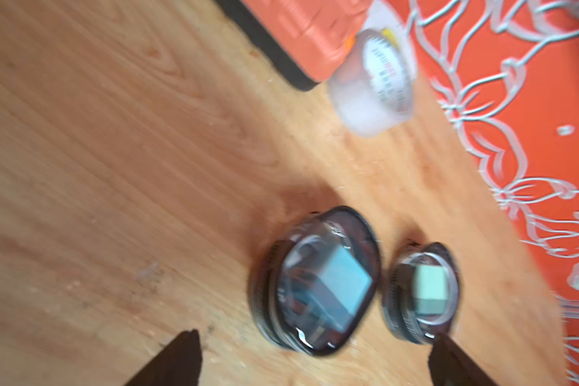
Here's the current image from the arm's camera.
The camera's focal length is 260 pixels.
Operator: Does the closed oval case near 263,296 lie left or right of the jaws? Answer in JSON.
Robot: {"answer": "left"}
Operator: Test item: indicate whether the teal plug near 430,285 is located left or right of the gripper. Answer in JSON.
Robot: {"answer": "right"}
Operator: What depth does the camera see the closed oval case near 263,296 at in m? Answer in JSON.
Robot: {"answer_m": 0.166}
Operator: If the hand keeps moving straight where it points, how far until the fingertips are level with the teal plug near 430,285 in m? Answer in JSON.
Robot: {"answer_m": 0.138}
